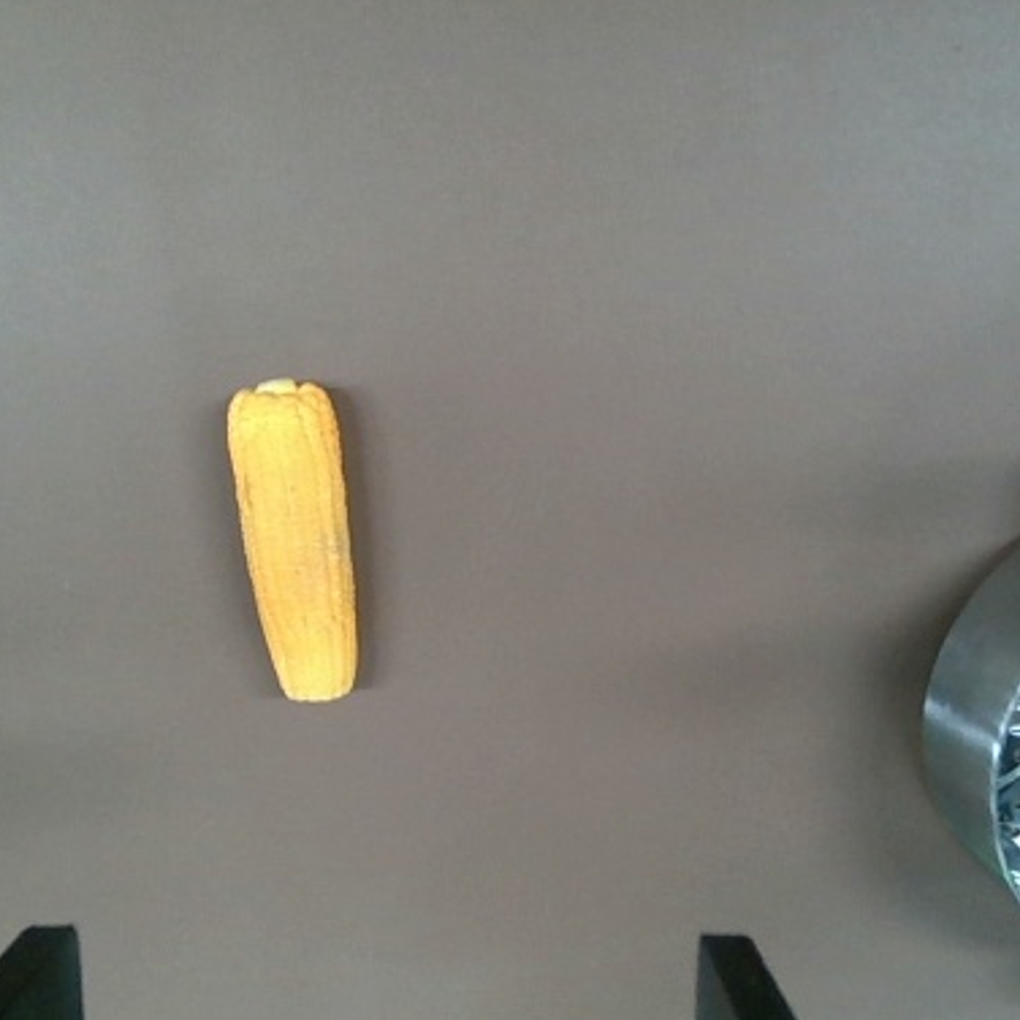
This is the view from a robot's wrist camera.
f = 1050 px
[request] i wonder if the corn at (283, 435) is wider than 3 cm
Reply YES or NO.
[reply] YES
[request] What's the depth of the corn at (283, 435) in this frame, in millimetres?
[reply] 475 mm or so.
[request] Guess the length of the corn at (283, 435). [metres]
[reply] 0.153 m or so.
